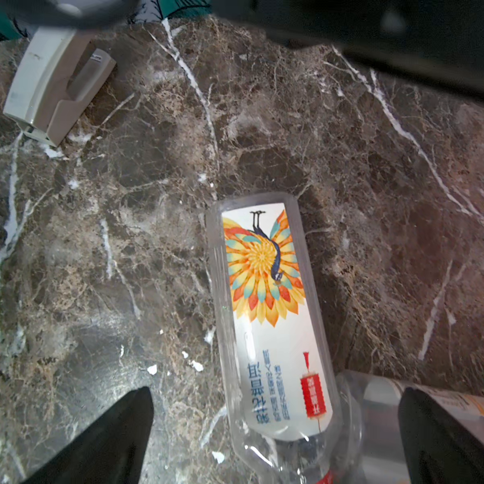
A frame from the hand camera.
[request] In the approach direction, what's the distance between the fingertips and the bottle at (283,402) in cm?
[reply] 2.6
[request] Hey, is the hand aimed at the bottle at (283,402) to within about 2 centimeters?
[reply] No.
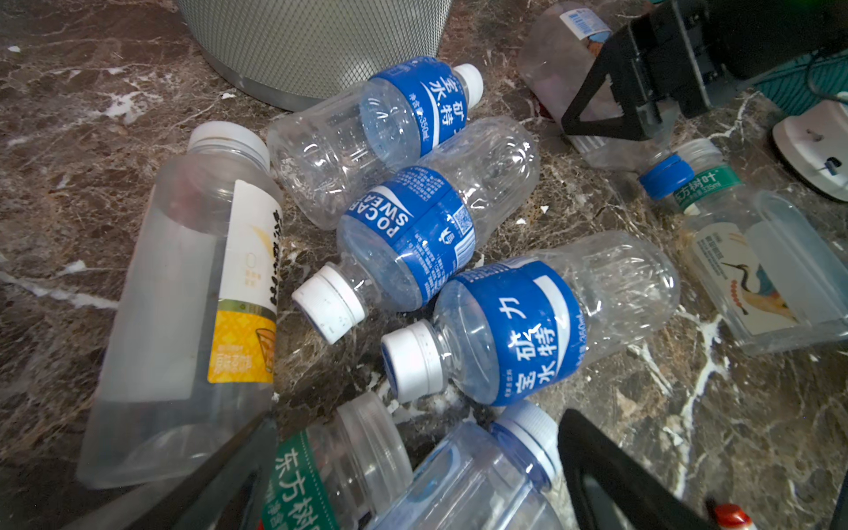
[request] In the approach direction, what's the distance between the fingertips and the white-capped bottle at (366,133) in cm?
[reply] 11.4
